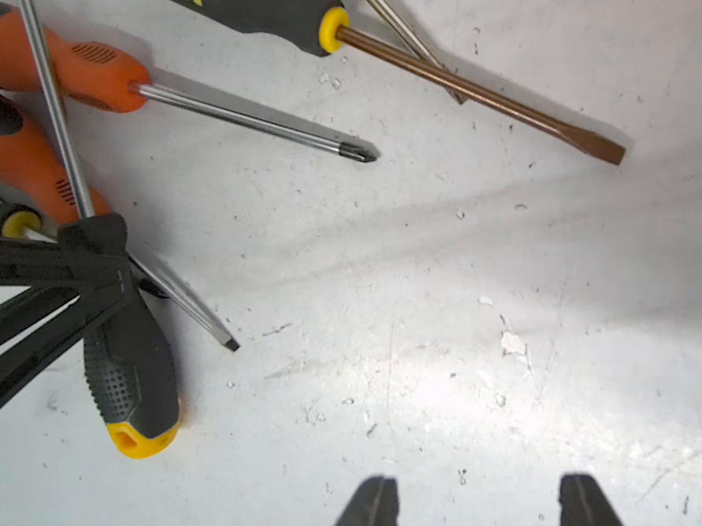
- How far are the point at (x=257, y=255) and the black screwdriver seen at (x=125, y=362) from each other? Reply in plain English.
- Approximately 5.8 centimetres.
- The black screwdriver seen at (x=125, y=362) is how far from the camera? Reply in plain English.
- About 22.2 centimetres.
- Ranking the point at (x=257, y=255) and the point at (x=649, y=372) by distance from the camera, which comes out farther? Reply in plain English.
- It would be the point at (x=257, y=255).
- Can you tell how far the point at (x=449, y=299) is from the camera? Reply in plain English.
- The point at (x=449, y=299) sits about 17.7 centimetres away.
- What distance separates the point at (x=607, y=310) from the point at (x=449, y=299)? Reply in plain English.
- About 5.2 centimetres.
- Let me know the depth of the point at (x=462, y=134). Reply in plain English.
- Roughly 16.6 centimetres.
